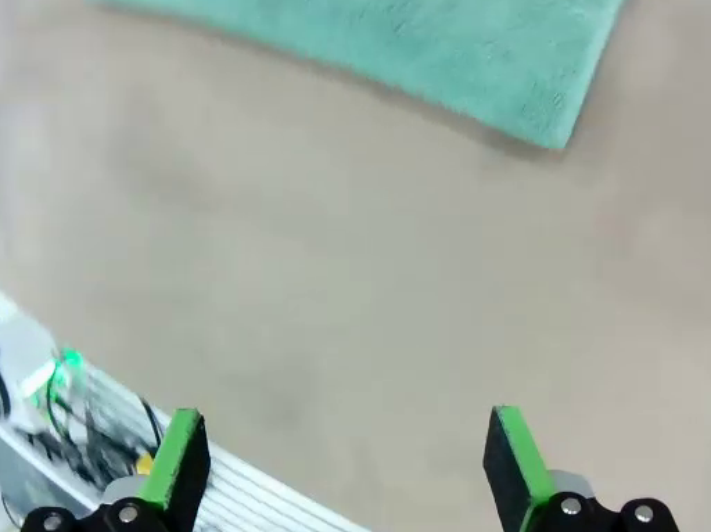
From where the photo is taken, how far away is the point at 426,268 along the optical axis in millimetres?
291

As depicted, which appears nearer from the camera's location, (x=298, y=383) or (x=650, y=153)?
(x=650, y=153)

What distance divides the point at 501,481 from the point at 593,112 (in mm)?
198

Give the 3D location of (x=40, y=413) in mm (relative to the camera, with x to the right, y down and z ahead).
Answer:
(-483, 224, 641)

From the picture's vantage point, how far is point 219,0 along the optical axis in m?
0.281

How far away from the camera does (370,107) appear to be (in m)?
0.273

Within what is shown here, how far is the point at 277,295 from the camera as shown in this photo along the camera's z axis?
333 mm

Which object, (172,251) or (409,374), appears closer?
(409,374)

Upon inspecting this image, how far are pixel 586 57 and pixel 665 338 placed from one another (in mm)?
162

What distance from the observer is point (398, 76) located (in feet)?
0.859

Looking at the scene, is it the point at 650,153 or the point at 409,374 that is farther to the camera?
the point at 409,374

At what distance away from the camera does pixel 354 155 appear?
28.5cm

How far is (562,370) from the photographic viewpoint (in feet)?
0.917

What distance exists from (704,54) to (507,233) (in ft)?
0.498

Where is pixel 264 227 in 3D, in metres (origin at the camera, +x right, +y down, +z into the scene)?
(-0.059, -0.025, 0.321)

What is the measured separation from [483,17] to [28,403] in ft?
2.452

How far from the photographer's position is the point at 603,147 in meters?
0.236

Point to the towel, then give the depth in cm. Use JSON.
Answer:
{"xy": [410, 20], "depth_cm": 24.9}
